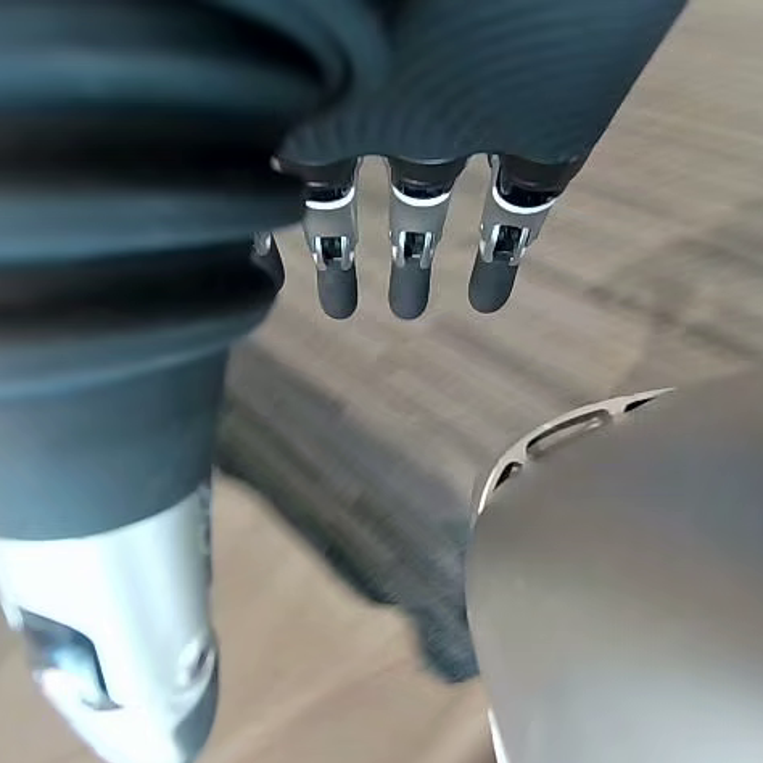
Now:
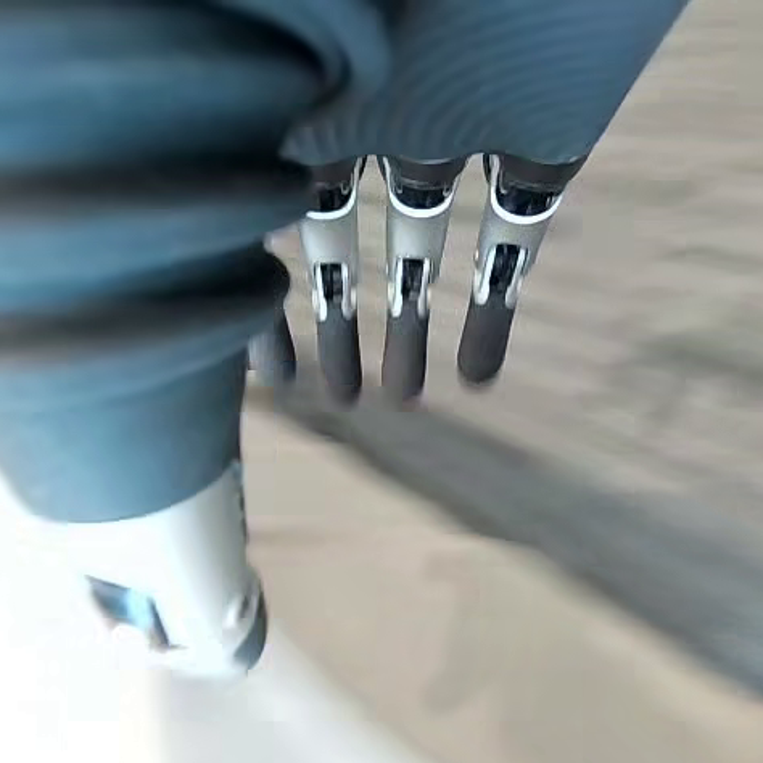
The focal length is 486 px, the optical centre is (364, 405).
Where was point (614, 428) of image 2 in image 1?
[338, 393]
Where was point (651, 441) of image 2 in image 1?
[359, 407]
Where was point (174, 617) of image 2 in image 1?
on the gripper
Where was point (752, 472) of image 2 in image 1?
[412, 439]
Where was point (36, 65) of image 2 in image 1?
on the gripper
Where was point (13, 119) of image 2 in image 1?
on the gripper
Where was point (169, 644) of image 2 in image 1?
on the gripper
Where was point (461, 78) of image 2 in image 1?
on the gripper
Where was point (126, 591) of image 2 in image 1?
on the gripper
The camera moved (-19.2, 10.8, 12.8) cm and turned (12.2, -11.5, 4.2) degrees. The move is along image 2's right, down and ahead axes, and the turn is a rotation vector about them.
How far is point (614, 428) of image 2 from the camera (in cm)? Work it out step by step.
Same point in image 1: (338, 393)
Lens distortion: small
Corrected for the turn = (338, 393) rotated by (-12.2, 11.5, -4.2) degrees = (440, 497)
Parallax in x = 440 - 614 = -174 px
Pixels from centre = 440 - 364 = 76 px
Depth = (focal length · move right - pixels from centre · move ahead) / parallax = (486 · (-19.2) - 76 · 12.8) / (-174) = (-9331.2 - 972.8) / (-174) = -10304 / (-174) = 59.2 cm
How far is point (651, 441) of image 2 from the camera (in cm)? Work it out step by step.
Same point in image 1: (359, 407)
Lens distortion: small
Corrected for the turn = (359, 407) rotated by (-12.2, 11.5, -4.2) degrees = (463, 510)
Parallax in x = 463 - 651 = -188 px
Pixels from centre = 463 - 364 = 99 px
Depth = (focal length · move right - pixels from centre · move ahead) / parallax = (486 · (-19.2) - 99 · 12.8) / (-188) = (-9331.2 - 1267.2) / (-188) = -10598.4 / (-188) = 56.4 cm
